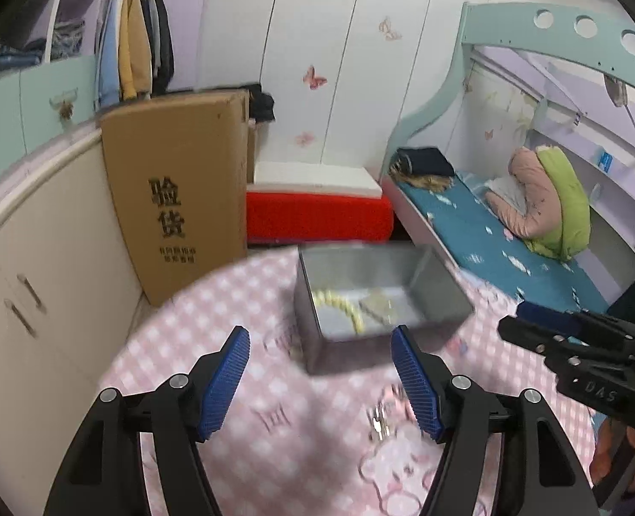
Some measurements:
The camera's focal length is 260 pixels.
Seen from the camera, the spot at pixel (x=456, y=342) lies at a depth of 0.8 feet.
Comparing the spot at pixel (x=518, y=319) with the spot at pixel (x=403, y=89), the object at greater depth is the spot at pixel (x=403, y=89).
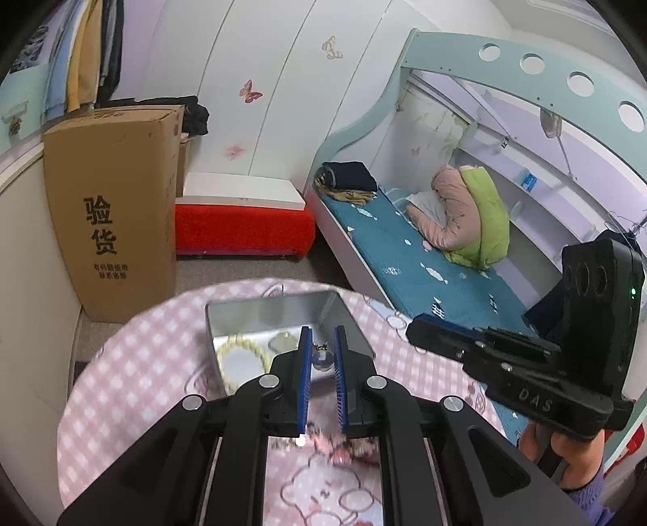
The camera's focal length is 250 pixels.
Seen from the camera, the spot at pixel (x=508, y=306) lies at a depth of 4.0 feet.
Comparing the spot at pixel (x=397, y=352) with the spot at pixel (x=404, y=413), the object at greater depth is the spot at pixel (x=397, y=352).
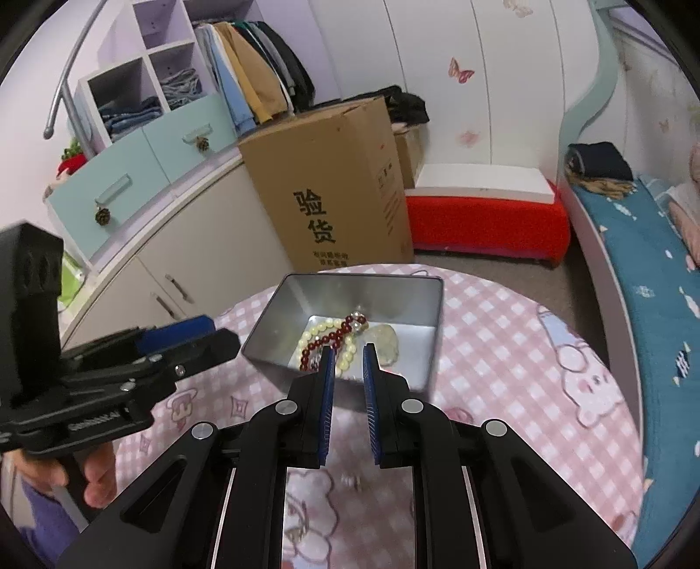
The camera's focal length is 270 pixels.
Seen from the camera, the spot at pixel (x=222, y=389) lies at a depth of 0.9 feet.
Comparing the spot at pixel (x=265, y=381) with the spot at pixel (x=468, y=96), the object at greater depth is the spot at pixel (x=468, y=96).
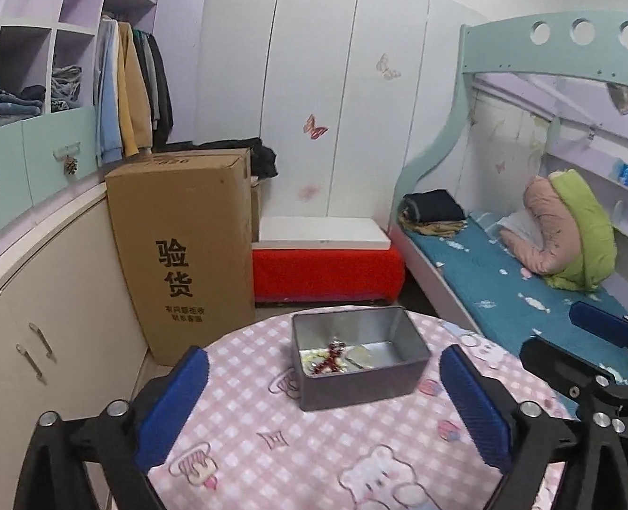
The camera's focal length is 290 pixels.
Seen from the camera, the spot at pixel (x=449, y=86) lies at a depth of 4.4 feet.
Comparing the spot at pixel (x=326, y=28) with the spot at pixel (x=499, y=107), the object at greater depth is the spot at pixel (x=499, y=107).
